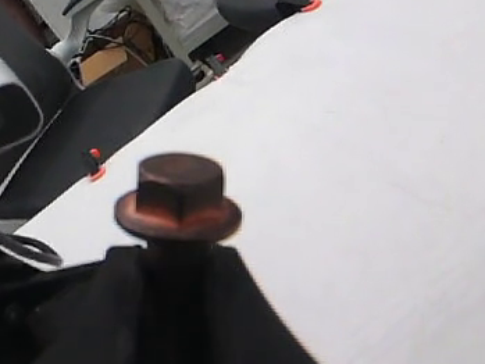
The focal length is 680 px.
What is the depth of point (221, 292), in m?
0.098
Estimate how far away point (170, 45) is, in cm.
257.9
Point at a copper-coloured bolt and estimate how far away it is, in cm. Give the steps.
Position in the image: (177, 204)
Endpoints: (126, 195), (229, 199)
Apparent size = sqrt((229 - 126)^2 + (199 - 195)^2) = 103 px
Physical size ≈ 1.6 cm
Distance from the camera = focal length * physical size / apparent size = 680 * 1.6 / 103 = 10.6 cm
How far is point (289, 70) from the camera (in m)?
0.647
